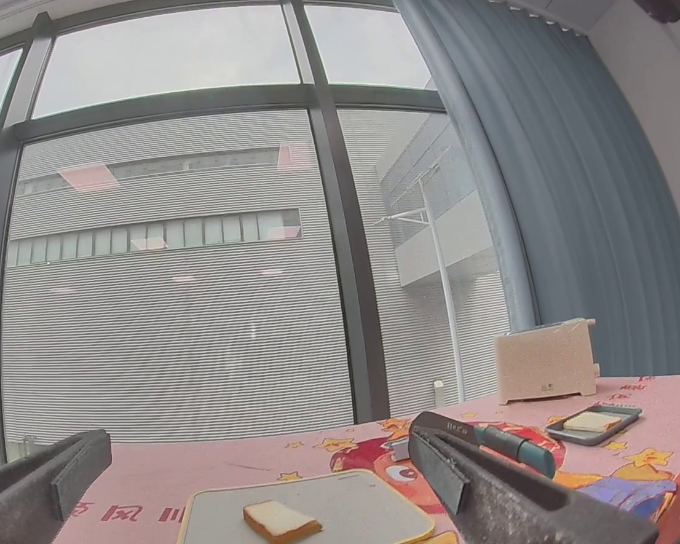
The distance from the camera to the surface at (238, 261) is 110.9 cm.
The camera sees the surface at (427, 210) at a depth of 132.2 cm.
Of the surface at (425, 189) and the surface at (179, 331), the camera is farther from the surface at (425, 189).
The camera is separated from the surface at (317, 311) by 114.2 cm.
